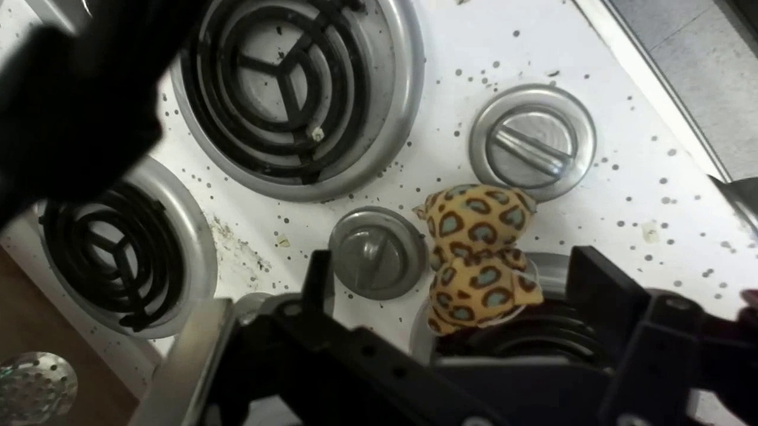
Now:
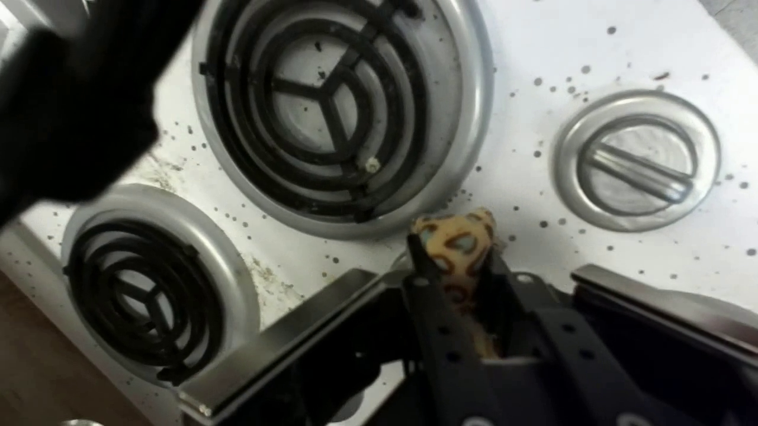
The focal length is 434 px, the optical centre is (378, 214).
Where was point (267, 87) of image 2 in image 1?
[233, 63]
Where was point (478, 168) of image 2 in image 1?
[409, 143]
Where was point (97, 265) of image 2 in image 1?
[71, 216]
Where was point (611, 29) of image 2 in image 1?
[516, 33]
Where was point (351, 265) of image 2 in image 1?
[299, 226]
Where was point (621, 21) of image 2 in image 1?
[524, 26]
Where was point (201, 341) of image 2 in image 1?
[162, 290]
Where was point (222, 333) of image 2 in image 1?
[182, 284]
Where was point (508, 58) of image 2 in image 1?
[435, 50]
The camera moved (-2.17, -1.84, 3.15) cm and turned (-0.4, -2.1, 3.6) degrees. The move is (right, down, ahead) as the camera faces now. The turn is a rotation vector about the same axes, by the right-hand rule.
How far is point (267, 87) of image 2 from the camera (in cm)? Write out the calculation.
Match in image 1: (233, 63)
Lens distortion: small
With the camera's turn undone = (233, 63) rotated by (0.4, 2.1, -3.6) degrees = (241, 70)
Disparity in x = 241 - 267 = -26 px
Pixels from centre = 241 - 378 = -137 px
Depth = (focal length * move right - pixels from centre * move ahead) / disparity = (434 * (-2.17) - (-137) * 3.15) / (-26) = (-941.78 - (-431.55)) / (-26) = -510.23 / (-26) = 19.6 cm
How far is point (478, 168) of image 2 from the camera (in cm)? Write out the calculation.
Match in image 1: (409, 143)
Lens distortion: small
With the camera's turn undone = (409, 143) rotated by (0.4, 2.1, -3.6) degrees = (420, 137)
Disparity in x = 420 - 478 = -58 px
Pixels from centre = 420 - 378 = 42 px
Depth = (focal length * move right - pixels from centre * move ahead) / disparity = (434 * (-2.17) - 42 * 3.15) / (-58) = (-941.78 - 132.3) / (-58) = -1074.08 / (-58) = 18.5 cm
